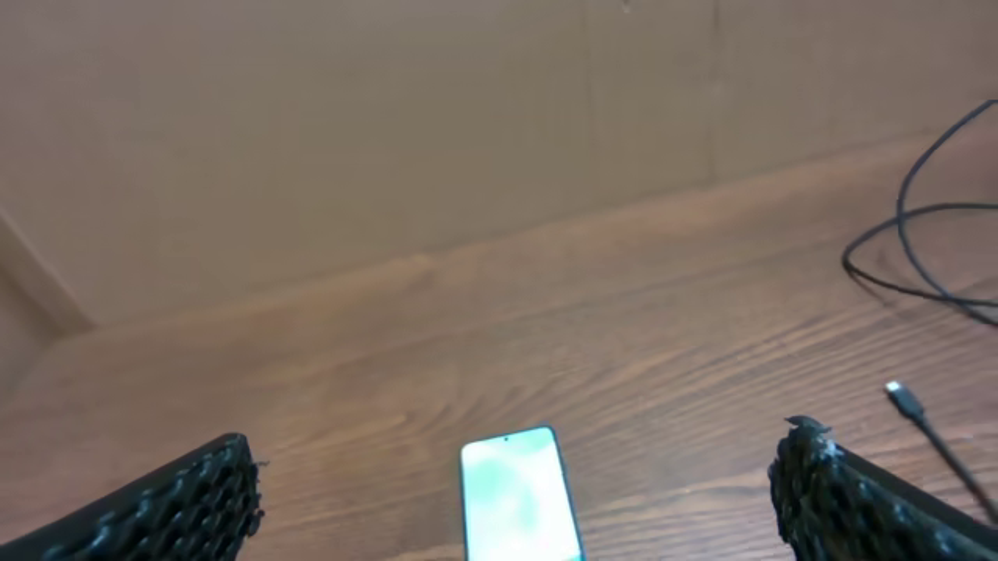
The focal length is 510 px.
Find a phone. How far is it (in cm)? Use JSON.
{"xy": [521, 527], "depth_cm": 34.2}
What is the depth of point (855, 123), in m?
0.624
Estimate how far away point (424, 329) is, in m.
0.527
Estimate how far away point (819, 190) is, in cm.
58.5
